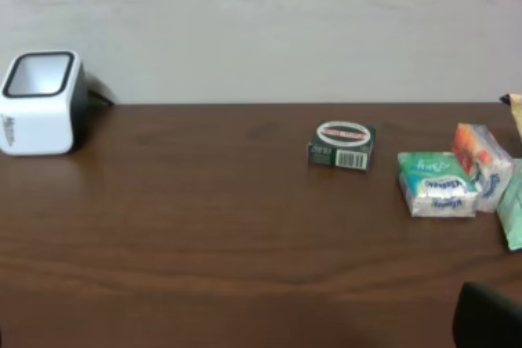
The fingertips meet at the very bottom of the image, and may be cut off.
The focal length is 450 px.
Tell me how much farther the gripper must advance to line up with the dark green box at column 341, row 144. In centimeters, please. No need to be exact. 35 centimeters
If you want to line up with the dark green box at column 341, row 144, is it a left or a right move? right
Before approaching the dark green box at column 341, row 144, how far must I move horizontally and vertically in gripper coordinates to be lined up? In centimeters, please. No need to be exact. right: 12 centimeters, then down: 10 centimeters
